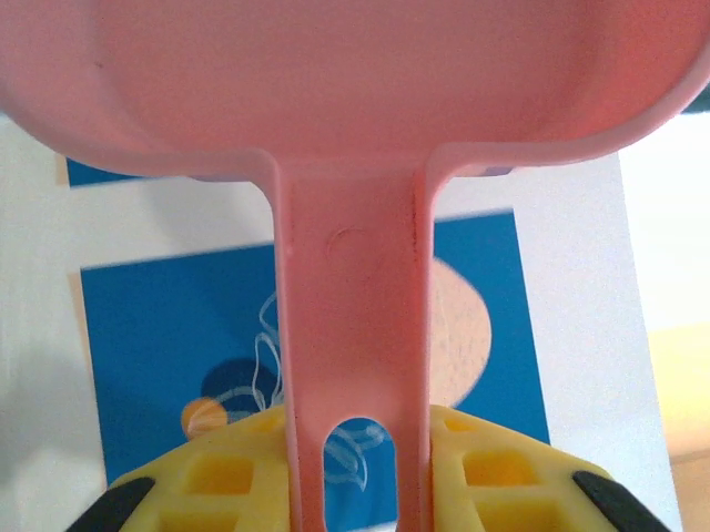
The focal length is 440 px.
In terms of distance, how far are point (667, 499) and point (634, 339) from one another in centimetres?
24.2

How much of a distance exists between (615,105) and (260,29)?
85 millimetres

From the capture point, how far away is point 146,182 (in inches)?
23.53

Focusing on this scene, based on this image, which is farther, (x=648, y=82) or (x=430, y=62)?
(x=430, y=62)

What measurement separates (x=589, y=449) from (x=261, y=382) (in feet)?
1.619

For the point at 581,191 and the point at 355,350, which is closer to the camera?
the point at 355,350

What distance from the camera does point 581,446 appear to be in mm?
642

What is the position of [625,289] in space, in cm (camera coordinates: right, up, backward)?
(41.4, -3.8, -66.4)

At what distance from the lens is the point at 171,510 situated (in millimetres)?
61

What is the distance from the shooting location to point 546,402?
64.1cm

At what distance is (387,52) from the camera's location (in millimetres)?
111

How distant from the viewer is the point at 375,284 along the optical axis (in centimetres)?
7.6

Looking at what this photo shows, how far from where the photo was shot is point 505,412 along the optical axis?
24.96 inches

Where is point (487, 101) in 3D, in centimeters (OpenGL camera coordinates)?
(3.3, 4.1, -10.9)

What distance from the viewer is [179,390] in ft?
1.929

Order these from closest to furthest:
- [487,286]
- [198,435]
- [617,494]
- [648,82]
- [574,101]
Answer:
[617,494]
[648,82]
[574,101]
[198,435]
[487,286]

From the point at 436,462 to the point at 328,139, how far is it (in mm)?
78
